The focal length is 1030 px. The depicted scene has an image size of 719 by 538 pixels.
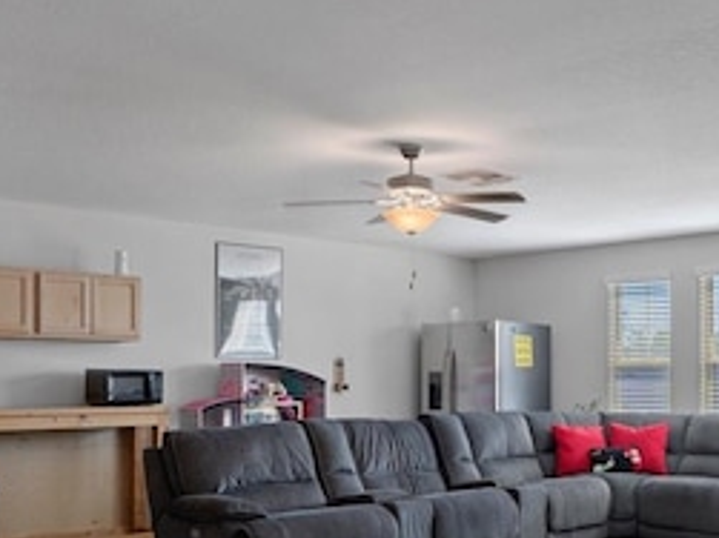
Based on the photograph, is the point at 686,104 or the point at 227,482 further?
the point at 227,482

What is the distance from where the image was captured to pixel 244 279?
8431 mm

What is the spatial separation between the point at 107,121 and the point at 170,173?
114cm

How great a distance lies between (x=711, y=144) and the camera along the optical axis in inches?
210

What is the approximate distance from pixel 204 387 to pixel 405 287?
2264mm

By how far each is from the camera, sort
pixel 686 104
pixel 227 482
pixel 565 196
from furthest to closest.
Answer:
pixel 565 196, pixel 227 482, pixel 686 104

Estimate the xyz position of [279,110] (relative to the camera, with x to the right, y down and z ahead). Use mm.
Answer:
(-347, -713, 4898)

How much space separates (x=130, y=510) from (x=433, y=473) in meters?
2.21

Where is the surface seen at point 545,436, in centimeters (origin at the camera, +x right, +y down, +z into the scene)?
(145, 131, 783)

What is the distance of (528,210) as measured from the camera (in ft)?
24.3

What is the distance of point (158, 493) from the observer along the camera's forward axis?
222 inches

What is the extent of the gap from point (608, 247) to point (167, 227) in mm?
3800

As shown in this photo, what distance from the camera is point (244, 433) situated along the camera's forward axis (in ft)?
19.4

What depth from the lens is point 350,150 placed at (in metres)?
5.67

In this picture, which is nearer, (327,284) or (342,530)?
(342,530)

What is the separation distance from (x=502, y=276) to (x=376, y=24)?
6.50 meters

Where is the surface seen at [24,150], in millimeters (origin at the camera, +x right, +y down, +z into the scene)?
(-1751, -608, 5853)

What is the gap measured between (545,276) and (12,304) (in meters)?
4.75

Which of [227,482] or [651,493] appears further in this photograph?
[651,493]

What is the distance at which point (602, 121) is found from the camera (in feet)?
16.3

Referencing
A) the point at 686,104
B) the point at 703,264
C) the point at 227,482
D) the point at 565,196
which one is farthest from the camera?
the point at 703,264

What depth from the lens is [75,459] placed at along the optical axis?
735 centimetres

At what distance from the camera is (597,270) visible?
9.19m
